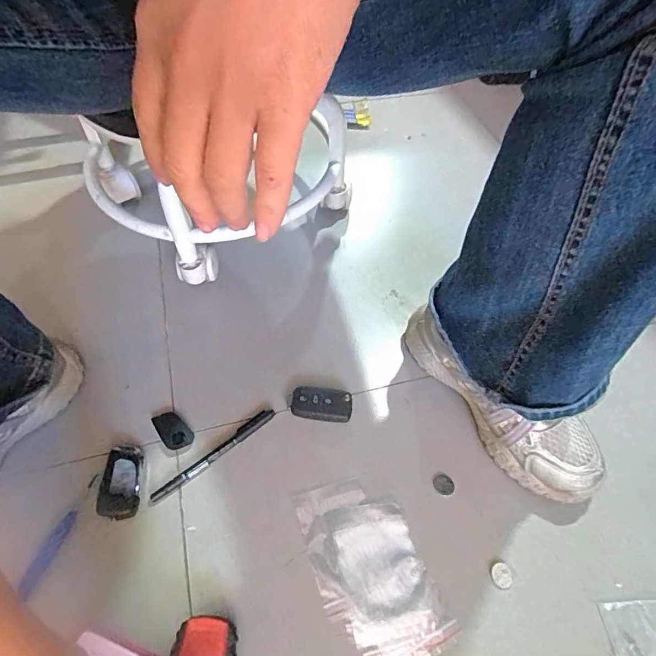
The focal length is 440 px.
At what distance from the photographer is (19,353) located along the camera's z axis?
38.4 centimetres

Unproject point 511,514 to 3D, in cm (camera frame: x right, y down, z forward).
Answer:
(17.3, 17.6, 41.6)

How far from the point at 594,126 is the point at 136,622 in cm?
46.3

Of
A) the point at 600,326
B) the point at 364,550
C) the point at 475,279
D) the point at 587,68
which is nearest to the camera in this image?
the point at 587,68

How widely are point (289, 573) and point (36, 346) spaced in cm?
30.8

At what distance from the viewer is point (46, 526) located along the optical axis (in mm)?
389

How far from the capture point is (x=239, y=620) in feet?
1.180

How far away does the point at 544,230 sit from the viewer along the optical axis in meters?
0.277

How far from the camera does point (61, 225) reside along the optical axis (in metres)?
0.633

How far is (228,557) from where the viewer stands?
1.272 feet

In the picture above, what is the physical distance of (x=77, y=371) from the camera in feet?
1.530

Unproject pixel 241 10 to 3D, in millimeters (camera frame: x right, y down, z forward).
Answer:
(-26, -95, 131)

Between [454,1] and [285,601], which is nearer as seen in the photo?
[454,1]

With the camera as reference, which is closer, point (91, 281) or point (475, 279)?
point (475, 279)

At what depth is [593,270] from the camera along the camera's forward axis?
27.8 centimetres

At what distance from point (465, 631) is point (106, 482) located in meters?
0.340

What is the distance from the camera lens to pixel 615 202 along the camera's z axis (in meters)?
0.240

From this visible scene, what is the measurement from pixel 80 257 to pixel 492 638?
627mm

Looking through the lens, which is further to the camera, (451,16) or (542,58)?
(451,16)

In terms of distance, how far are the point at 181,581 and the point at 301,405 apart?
18.9cm

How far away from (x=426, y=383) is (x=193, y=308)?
29.5cm

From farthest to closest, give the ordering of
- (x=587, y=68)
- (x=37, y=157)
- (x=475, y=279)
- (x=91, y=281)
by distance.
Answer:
(x=37, y=157) → (x=91, y=281) → (x=475, y=279) → (x=587, y=68)

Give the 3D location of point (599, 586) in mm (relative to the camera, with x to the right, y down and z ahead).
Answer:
(237, 225, 385)
